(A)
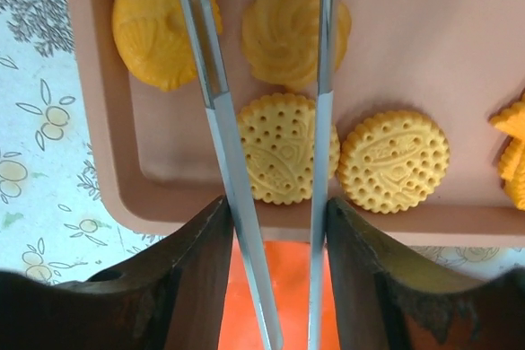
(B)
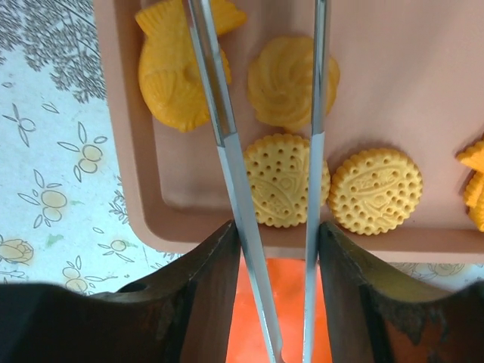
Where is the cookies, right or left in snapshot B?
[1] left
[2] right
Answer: 2
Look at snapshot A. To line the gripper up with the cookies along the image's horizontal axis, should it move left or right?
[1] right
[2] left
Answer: 1
